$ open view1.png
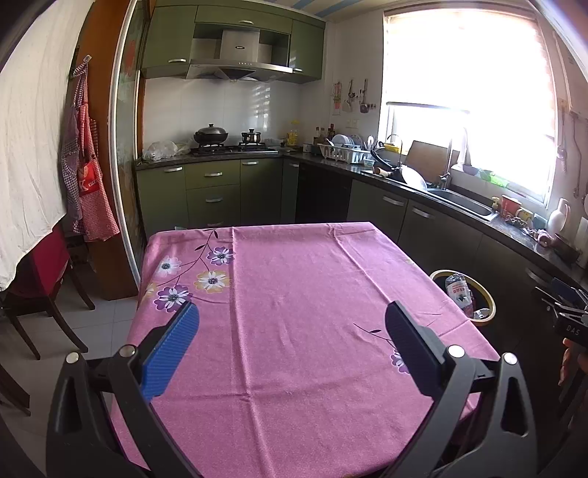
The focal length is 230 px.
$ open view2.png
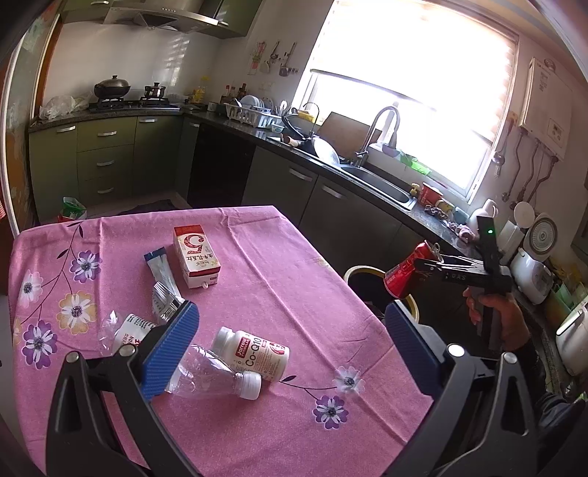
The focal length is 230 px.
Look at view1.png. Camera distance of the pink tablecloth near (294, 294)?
Close to 39.8 cm.
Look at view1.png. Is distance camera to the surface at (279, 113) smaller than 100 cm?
no
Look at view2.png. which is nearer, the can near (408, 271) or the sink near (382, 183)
Should be the can.
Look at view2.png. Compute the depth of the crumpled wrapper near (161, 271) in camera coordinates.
28.7 cm or so.
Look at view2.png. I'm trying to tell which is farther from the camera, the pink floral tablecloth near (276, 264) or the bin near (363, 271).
I think the bin.
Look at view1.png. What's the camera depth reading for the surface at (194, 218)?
About 178.4 cm.
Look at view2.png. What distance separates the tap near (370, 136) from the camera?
The tap near (370, 136) sits about 114.1 cm away.
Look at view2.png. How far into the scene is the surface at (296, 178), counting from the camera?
About 102.0 cm.
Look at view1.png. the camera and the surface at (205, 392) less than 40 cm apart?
yes
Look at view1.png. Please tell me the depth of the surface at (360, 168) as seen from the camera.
Depth: 138.3 cm.
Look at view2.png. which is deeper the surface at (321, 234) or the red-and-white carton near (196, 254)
That would be the surface at (321, 234).
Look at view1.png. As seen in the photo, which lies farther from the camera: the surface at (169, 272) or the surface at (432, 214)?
The farther one is the surface at (432, 214).
